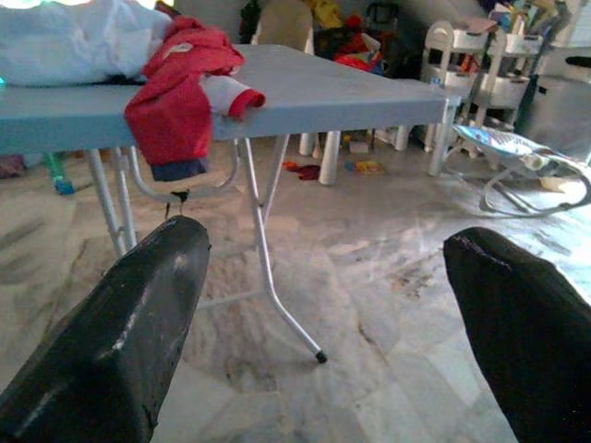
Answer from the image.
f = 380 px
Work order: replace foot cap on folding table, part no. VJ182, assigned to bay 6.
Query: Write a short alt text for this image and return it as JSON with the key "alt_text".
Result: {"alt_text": "Black gripper fingers in front of a grey folding table with red clothing draped over the edge"}
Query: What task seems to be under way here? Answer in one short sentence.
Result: The gripper seems to be approaching the table, perhaps to pick up the red clothing.
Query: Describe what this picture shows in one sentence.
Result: A gripper with two black fingers faces a folding table with a red garment hanging over its edge, in a cluttered room with a marble-look floor.
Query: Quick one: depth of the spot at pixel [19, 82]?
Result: 54.5cm
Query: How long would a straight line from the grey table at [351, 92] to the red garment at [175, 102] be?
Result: 30.5cm
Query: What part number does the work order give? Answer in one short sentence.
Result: The part number is VJ182.
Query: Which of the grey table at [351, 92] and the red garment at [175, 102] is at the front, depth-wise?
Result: the red garment
